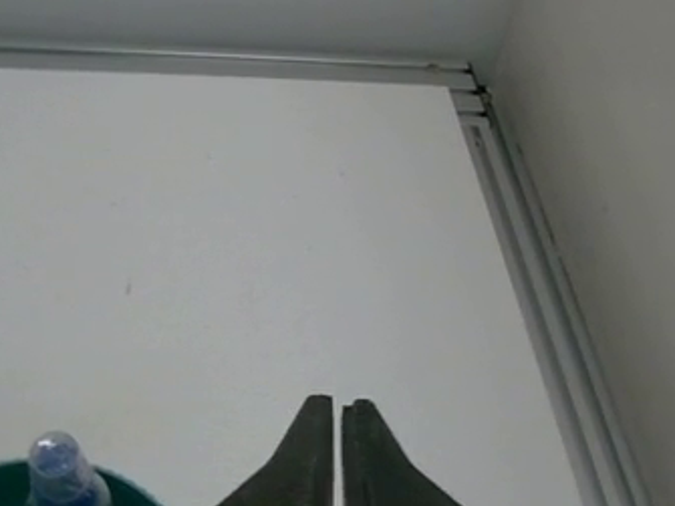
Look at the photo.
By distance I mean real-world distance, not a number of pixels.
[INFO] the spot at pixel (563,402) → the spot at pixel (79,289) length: 334 mm.
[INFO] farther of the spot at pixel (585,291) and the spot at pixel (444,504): The spot at pixel (585,291).
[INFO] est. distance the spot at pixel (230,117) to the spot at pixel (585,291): 311 mm.
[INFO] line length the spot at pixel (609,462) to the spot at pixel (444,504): 478 mm.
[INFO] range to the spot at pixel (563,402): 541 mm.
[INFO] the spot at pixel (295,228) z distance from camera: 581 mm.
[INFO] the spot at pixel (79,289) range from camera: 516 mm.
